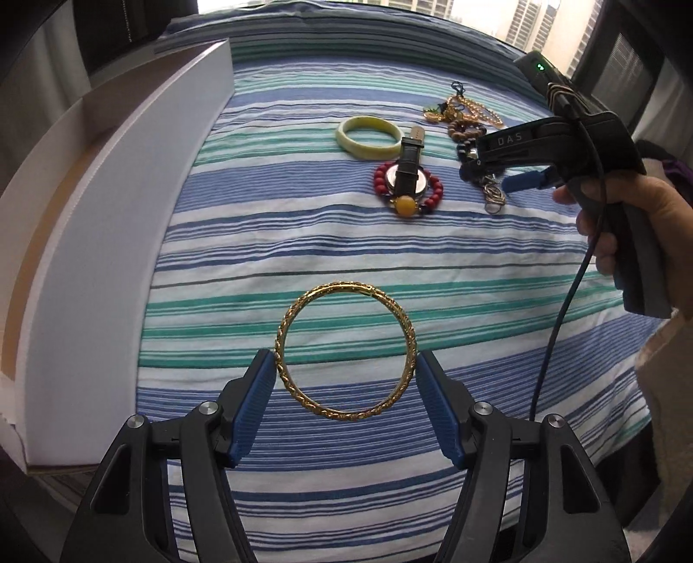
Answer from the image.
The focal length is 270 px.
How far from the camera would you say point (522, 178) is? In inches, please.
about 8.6 inches
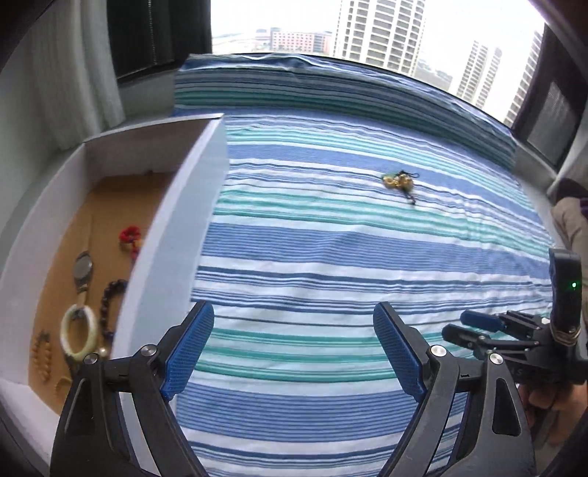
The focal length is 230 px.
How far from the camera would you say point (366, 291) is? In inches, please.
about 9.8 inches
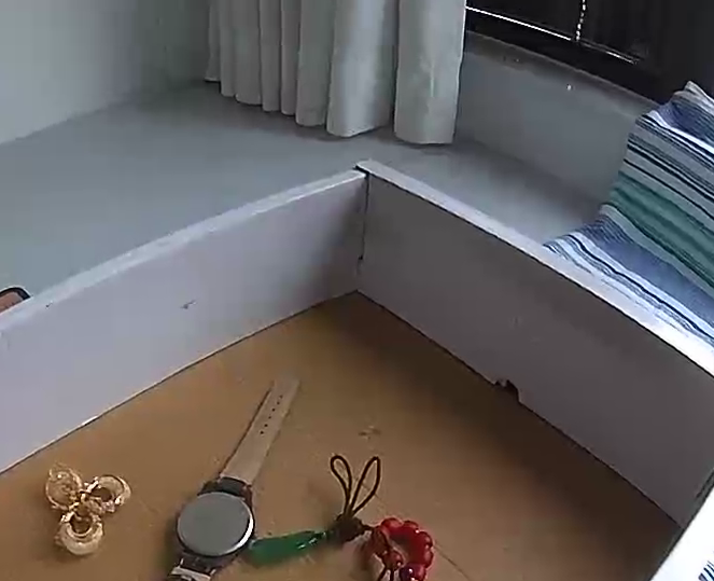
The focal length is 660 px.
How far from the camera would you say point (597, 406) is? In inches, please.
about 14.7 inches
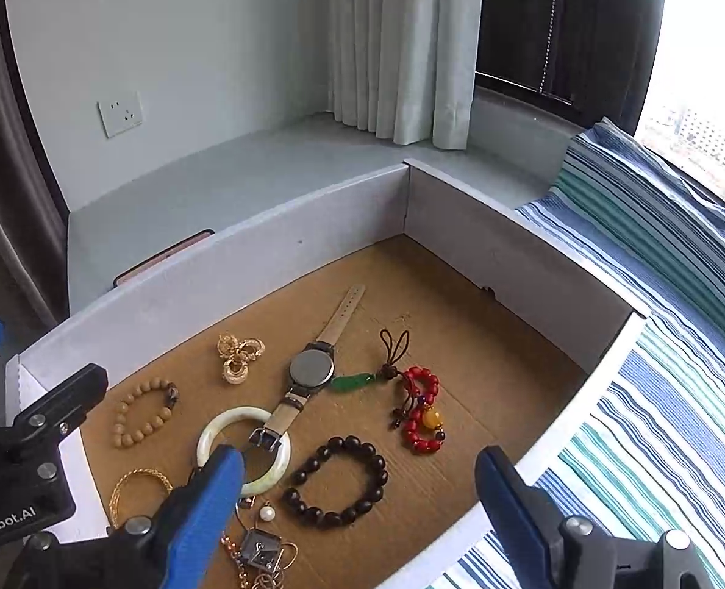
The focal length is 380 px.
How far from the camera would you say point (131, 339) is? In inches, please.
about 12.1 inches
